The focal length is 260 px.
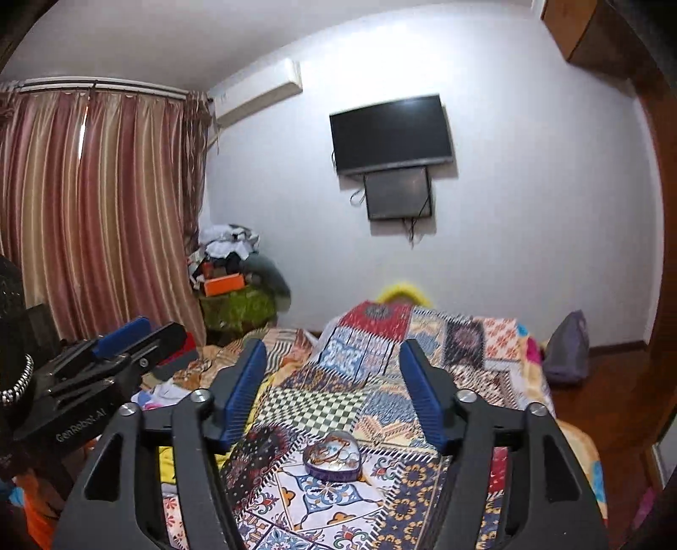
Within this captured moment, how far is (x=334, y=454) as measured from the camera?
374 millimetres

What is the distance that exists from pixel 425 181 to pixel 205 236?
159.4cm

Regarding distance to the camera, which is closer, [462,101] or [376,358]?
[376,358]

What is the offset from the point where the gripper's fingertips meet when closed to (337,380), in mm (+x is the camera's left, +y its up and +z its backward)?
(-20, -257, -592)

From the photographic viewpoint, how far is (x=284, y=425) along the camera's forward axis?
0.466 metres

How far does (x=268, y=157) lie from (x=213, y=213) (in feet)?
2.595

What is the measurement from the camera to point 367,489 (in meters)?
0.308

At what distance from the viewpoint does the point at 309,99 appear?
1.570m

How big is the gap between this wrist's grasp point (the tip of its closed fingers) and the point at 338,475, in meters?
0.339

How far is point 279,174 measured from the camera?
5.967 feet

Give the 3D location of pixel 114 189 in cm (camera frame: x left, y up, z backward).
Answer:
(155.2, 65.0, -132.1)

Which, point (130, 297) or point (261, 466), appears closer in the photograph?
point (261, 466)

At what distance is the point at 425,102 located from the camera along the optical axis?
3.948 ft

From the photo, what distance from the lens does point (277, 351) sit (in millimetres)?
1239

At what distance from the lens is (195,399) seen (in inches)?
2.96

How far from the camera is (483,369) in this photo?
0.664 metres

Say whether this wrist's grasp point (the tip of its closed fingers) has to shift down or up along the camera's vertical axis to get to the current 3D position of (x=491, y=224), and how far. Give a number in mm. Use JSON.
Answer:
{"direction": "up", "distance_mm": 358}

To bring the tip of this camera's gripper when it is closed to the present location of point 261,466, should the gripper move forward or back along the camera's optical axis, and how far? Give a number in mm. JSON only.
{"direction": "forward", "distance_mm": 249}

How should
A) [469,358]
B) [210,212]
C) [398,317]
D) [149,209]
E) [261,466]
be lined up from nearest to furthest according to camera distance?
[261,466] < [469,358] < [398,317] < [149,209] < [210,212]

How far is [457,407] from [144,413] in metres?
0.112

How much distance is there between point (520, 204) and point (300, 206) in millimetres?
1462

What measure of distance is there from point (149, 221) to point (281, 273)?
114.0 cm

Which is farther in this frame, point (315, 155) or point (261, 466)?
point (315, 155)

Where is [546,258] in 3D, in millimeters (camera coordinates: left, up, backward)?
(-1294, 127, -1162)

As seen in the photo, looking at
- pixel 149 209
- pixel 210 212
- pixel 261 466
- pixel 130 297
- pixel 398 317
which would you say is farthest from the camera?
pixel 210 212

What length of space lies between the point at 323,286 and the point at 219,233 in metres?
0.875

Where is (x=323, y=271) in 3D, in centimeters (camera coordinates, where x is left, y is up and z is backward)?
(4.3, 6.0, -185.1)
